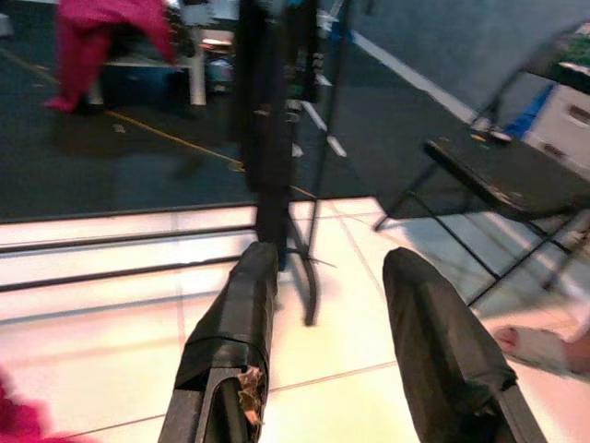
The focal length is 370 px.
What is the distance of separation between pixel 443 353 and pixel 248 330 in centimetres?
3.6

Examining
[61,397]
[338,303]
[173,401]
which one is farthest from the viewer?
[338,303]

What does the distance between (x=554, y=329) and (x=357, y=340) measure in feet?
1.957

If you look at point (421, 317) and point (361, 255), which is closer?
point (421, 317)

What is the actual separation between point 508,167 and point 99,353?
1.078 meters

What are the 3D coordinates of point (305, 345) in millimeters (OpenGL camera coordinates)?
(29, -311, -921)

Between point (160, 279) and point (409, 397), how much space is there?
39.72 inches

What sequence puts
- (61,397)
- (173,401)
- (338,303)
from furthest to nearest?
(338,303)
(61,397)
(173,401)

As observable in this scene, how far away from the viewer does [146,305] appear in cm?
93.6

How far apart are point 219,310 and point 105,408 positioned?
33.74 inches

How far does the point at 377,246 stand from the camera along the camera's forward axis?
1218 mm

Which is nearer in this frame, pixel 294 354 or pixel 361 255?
pixel 294 354

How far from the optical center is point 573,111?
1.204m

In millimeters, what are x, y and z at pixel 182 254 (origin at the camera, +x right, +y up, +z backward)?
(-319, -101, -1077)

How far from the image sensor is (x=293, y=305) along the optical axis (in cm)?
100.2

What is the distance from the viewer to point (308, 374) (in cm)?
87.0

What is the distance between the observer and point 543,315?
110.2 cm

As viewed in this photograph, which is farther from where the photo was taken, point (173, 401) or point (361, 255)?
point (361, 255)

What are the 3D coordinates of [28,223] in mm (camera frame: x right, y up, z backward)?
(-769, -13, -1081)

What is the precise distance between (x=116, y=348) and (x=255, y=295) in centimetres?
90.5

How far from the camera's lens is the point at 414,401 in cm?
7.4

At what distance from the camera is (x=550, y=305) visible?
44.55 inches

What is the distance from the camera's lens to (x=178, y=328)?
2.955 feet
